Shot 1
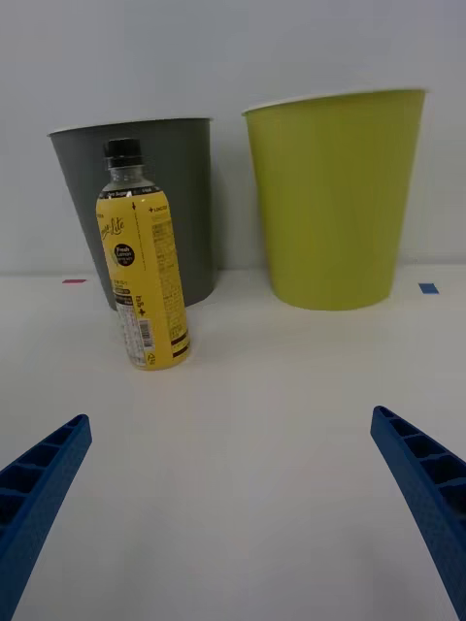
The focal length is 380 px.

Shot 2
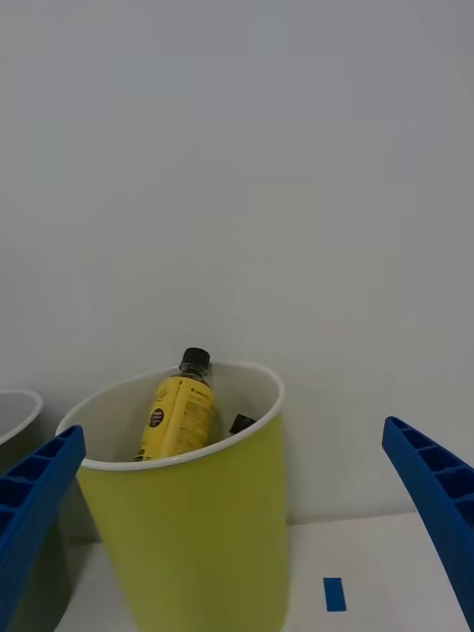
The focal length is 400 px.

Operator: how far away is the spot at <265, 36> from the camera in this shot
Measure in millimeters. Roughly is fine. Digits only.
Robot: 373
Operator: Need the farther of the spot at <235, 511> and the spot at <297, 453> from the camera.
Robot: spot at <297, 453>
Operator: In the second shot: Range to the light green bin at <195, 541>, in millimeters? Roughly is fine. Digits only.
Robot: 302
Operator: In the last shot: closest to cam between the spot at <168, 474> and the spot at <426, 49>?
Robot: spot at <168, 474>
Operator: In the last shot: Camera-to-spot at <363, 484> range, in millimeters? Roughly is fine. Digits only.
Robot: 501
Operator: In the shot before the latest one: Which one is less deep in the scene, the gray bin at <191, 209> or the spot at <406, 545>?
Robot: spot at <406, 545>
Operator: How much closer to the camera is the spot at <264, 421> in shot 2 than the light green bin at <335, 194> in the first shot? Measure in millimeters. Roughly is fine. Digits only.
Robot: 84
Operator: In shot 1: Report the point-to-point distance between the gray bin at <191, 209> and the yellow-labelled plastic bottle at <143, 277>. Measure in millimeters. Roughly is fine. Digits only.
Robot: 173
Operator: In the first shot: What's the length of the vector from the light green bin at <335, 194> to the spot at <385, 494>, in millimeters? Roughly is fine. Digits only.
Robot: 287
